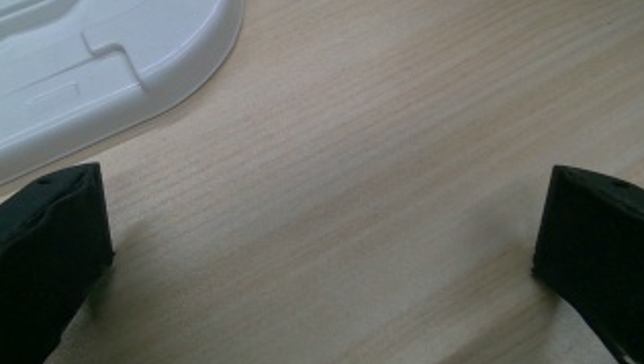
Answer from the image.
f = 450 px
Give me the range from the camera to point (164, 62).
~0.109 meters.
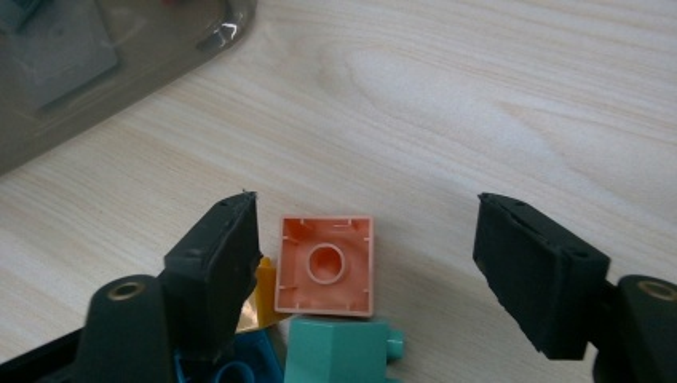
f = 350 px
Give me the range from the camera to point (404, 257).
~0.133 meters.
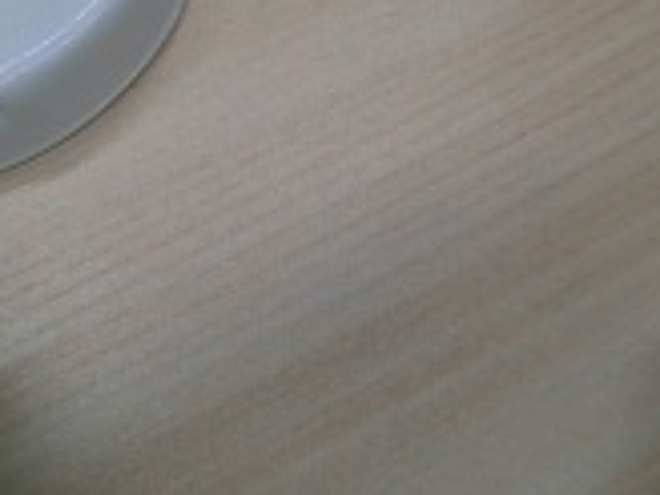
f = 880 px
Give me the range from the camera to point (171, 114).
~0.123 meters.
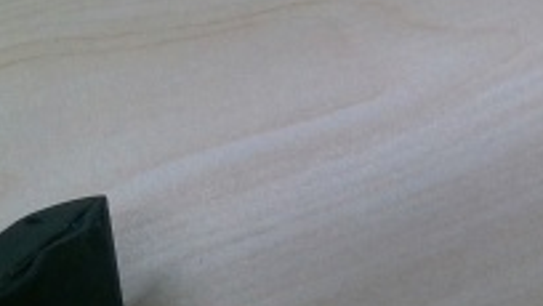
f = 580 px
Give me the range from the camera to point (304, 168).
~0.112 meters.
